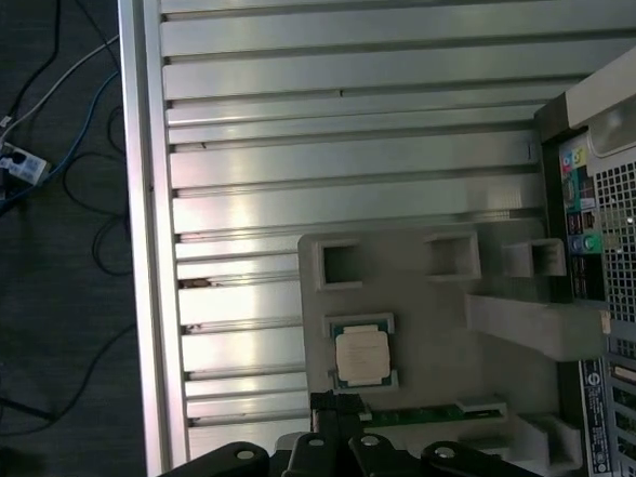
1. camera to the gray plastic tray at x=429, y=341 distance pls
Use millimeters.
366 mm
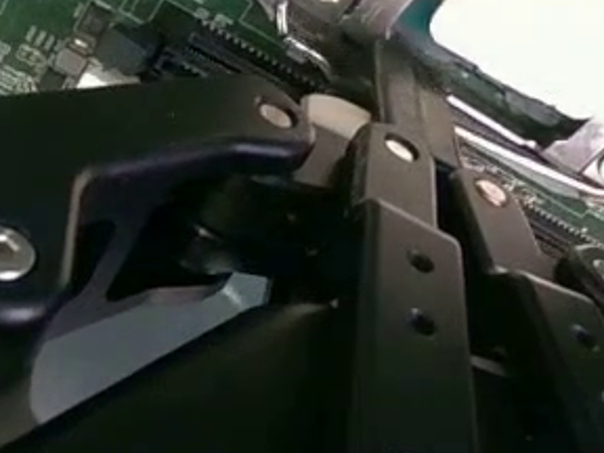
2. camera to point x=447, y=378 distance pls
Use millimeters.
79 mm
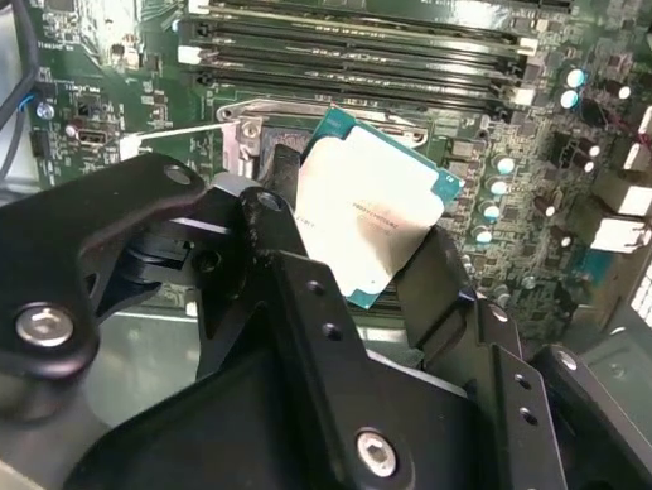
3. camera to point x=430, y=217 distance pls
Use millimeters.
145 mm
